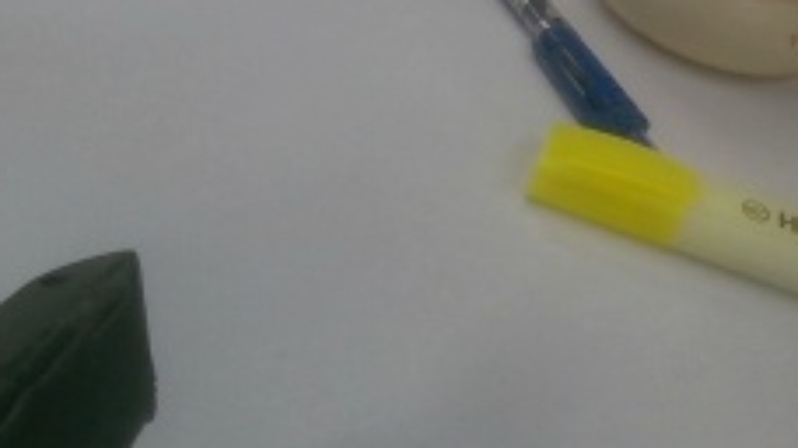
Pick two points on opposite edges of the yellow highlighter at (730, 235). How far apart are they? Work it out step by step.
Physical size ~ 2.2 cm
Edge pixels: (720, 265), (748, 189)
Apparent size = sqrt((748 - 720)**2 + (265 - 189)**2) = 81 px
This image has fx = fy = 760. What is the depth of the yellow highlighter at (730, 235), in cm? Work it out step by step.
Depth = focal length * physical size / apparent size = 760 * 2.2 / 81 = 20.6 cm
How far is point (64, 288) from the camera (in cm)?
8.0
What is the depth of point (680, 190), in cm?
19.4
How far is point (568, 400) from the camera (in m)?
0.16
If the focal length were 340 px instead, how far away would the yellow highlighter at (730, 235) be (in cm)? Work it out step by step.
Depth = focal length * physical size / apparent size = 340 * 2.2 / 81 = 9.2 cm
